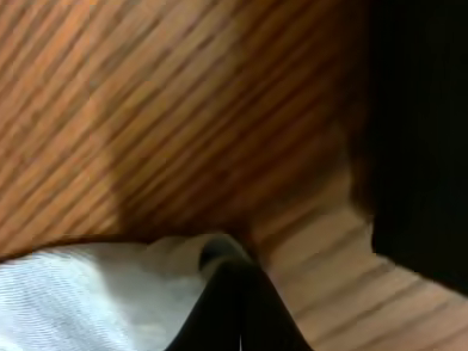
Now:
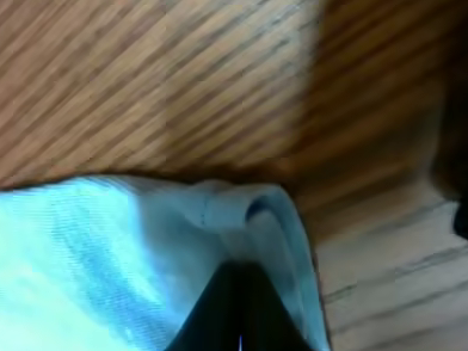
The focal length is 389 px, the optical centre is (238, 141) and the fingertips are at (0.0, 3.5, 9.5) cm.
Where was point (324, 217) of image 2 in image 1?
[268, 252]
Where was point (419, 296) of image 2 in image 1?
[365, 308]
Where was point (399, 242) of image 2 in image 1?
[335, 263]
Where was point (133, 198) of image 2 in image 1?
[95, 263]
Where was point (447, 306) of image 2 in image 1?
[389, 313]
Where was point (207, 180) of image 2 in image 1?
[162, 238]
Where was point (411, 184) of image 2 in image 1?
[336, 212]
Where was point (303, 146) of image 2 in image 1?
[235, 193]
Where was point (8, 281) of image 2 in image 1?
out of view
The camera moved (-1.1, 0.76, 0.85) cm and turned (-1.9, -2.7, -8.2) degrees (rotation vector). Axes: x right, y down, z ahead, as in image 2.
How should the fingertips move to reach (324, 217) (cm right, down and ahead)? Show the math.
Match in image 1: (268, 252)
Lens distortion: small
Without the rotation = (268, 252) rotated by (1.9, 2.7, 8.2) degrees = (271, 243)
Disparity in x = 271 - 324 = -53 px
Pixels from centre = 271 - 238 = 33 px
Depth = (focal length * move right - pixels from centre * move ahead) / disparity = (389 * (-1.1) - 33 * 0.85) / (-53) = (-427.9 - 28.05) / (-53) = -455.95 / (-53) = 8.6 cm
Right of the camera = (x - centre x) * depth / focal length = (324 - 238) * 8.6 / 389 = 1.9 cm
Down from the camera = (y - centre y) * depth / focal length = (217 - 141) * 8.6 / 389 = 1.7 cm
From the fingertips = (right, down, depth) - fingertips = (1.9, 1.7, 8.6) - (0.0, 3.5, 9.5) = (1.9, -1.8, -0.9) cm
Between the fingers? no
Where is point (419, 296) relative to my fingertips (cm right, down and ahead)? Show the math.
Match in image 1: (365, 308)
Lens distortion: small
Without the rotation = (365, 308) rotated by (1.9, 2.7, 8.2) degrees = (359, 313)
Disparity in x = 359 - 419 = -60 px
Pixels from centre = 359 - 238 = 121 px
Depth = (focal length * move right - pixels from centre * move ahead) / disparity = (389 * (-1.1) - 121 * 0.85) / (-60) = (-427.9 - 102.85) / (-60) = -530.75 / (-60) = 8.8 cm
Right of the camera = (x - centre x) * depth / focal length = (419 - 238) * 8.8 / 389 = 4.1 cm
Down from the camera = (y - centre y) * depth / focal length = (296 - 141) * 8.8 / 389 = 3.5 cm
From the fingertips = (right, down, depth) - fingertips = (4.1, 3.5, 8.8) - (0.0, 3.5, 9.5) = (4.1, 0.0, -0.7) cm
Between the fingers? maybe
